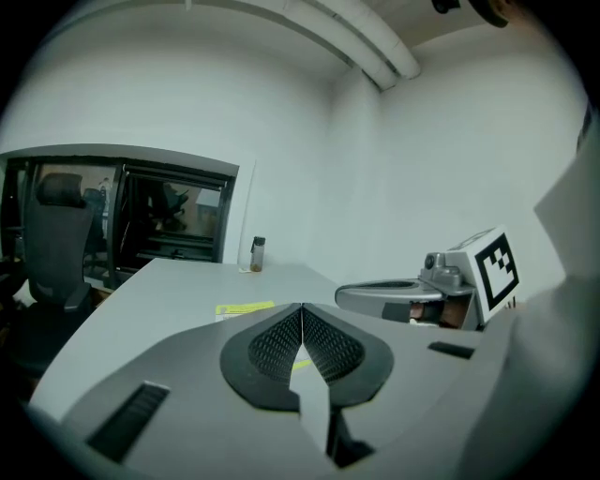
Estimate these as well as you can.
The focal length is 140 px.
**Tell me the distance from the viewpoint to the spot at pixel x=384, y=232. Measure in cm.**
~74.0 cm

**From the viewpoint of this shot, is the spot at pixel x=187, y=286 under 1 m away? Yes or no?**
Yes

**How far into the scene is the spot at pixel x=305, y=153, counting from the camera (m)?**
~0.981 m

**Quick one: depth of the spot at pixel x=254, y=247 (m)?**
~0.761 m

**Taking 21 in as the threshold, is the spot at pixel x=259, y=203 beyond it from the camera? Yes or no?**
Yes

